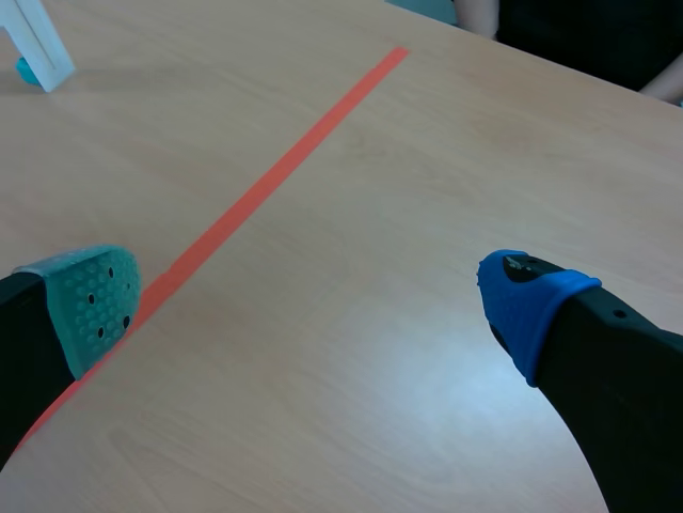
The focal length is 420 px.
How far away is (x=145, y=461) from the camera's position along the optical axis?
10.33 inches

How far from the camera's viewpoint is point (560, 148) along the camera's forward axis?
47.0 cm

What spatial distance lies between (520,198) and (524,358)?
36.2 cm

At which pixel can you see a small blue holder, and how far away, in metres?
[22,72], 0.441 metres

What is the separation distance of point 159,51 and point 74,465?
0.46 m

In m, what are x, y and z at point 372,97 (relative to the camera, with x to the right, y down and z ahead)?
(0.029, -0.184, 0.490)

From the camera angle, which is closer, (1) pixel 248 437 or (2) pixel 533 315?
(2) pixel 533 315

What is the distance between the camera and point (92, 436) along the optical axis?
267mm

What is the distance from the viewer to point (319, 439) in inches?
10.98

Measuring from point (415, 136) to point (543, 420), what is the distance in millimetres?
304

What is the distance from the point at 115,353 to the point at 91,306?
0.24 meters

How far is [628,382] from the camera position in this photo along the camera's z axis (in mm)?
67

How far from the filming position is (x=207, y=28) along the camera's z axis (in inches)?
21.44

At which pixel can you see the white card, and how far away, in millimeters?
[32, 39], 411 millimeters

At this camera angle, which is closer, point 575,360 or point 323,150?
point 575,360

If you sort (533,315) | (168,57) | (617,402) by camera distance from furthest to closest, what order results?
(168,57), (533,315), (617,402)

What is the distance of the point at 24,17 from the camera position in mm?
396

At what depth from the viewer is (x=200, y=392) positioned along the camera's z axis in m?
0.29

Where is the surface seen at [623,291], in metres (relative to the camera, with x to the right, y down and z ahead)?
(0.246, 0.032, 0.368)
